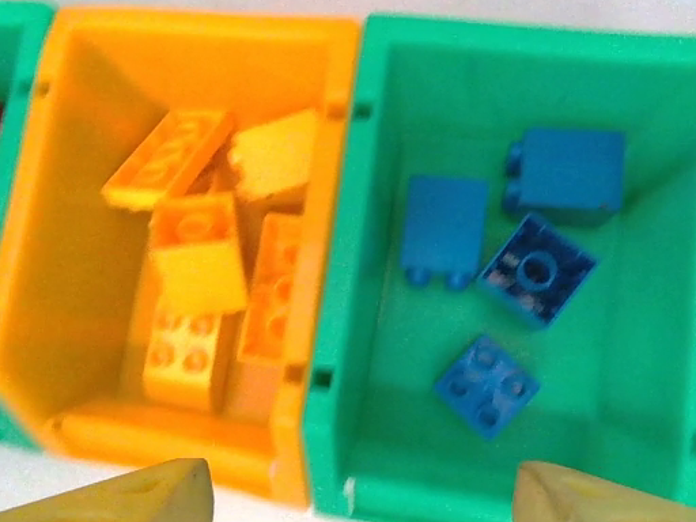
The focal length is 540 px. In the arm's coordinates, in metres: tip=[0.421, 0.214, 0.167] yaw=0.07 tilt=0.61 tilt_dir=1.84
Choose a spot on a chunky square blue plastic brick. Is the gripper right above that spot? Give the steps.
Chunky square blue plastic brick: at (487, 389)
Spot straight below the gripper: (406, 414)
Offset right in the picture ≈ 0.033 m
Offset up in the picture ≈ 0.013 m
Picture right, in the arm's axes = (cos(yaw), sin(yaw)) = (cos(0.07), sin(0.07)) = (0.998, 0.070)
Picture up, in the arm's axes = (-sin(yaw), cos(yaw)) = (-0.070, 0.998)
Move = offset right · picture right + offset up · picture up = 0.033 · (0.998, 0.070) + 0.013 · (-0.070, 0.998) = (0.032, 0.015) m
Goal = tip + move = (0.421, 0.214) + (0.032, 0.015) = (0.453, 0.229) m
Length of the move = √(0.032² + 0.015²) = 0.035 m
Lined up (within 0.02 m)? 0.035 ≥ 0.02, so no
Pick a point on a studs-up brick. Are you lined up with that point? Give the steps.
Studs-up brick: at (260, 343)
Spot straight below the gripper: (406, 414)
Offset right in the picture ≈ -0.062 m
Offset up in the picture ≈ 0.030 m
Picture right, in the arm's axes = (cos(yaw), sin(yaw)) = (cos(0.07), sin(0.07)) = (0.998, 0.070)
Picture up, in the arm's axes = (-sin(yaw), cos(yaw)) = (-0.070, 0.998)
Move = offset right · picture right + offset up · picture up = -0.062 · (0.998, 0.070) + 0.030 · (-0.070, 0.998) = (-0.064, 0.026) m
Goal = tip + move = (0.421, 0.214) + (-0.064, 0.026) = (0.357, 0.240) m
Length of the move = √((-0.064)² + 0.026²) = 0.069 m
Lined up (within 0.02 m)? 0.069 ≥ 0.02, so no
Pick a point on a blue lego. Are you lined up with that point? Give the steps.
Blue lego: at (445, 220)
Spot straight below the gripper: (406, 414)
Offset right in the picture ≈ 0.017 m
Offset up in the picture ≈ 0.079 m
Picture right, in the arm's axes = (cos(yaw), sin(yaw)) = (cos(0.07), sin(0.07)) = (0.998, 0.070)
Picture up, in the arm's axes = (-sin(yaw), cos(yaw)) = (-0.070, 0.998)
Move = offset right · picture right + offset up · picture up = 0.017 · (0.998, 0.070) + 0.079 · (-0.070, 0.998) = (0.011, 0.080) m
Goal = tip + move = (0.421, 0.214) + (0.011, 0.080) = (0.432, 0.294) m
Length of the move = √(0.011² + 0.080²) = 0.081 m
Lined up (within 0.02 m)? 0.081 ≥ 0.02, so no
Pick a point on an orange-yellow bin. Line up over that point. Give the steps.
Orange-yellow bin: at (64, 336)
Spot straight below the gripper: (406, 414)
Offset right in the picture ≈ -0.139 m
Offset up in the picture ≈ 0.032 m
Picture right, in the arm's axes = (cos(yaw), sin(yaw)) = (cos(0.07), sin(0.07)) = (0.998, 0.070)
Picture up, in the arm's axes = (-sin(yaw), cos(yaw)) = (-0.070, 0.998)
Move = offset right · picture right + offset up · picture up = -0.139 · (0.998, 0.070) + 0.032 · (-0.070, 0.998) = (-0.141, 0.022) m
Goal = tip + move = (0.421, 0.214) + (-0.141, 0.022) = (0.280, 0.236) m
Length of the move = √((-0.141)² + 0.022²) = 0.143 m
Lined up to begin with (within 0.02 m)? 0.143 ≥ 0.02, so no
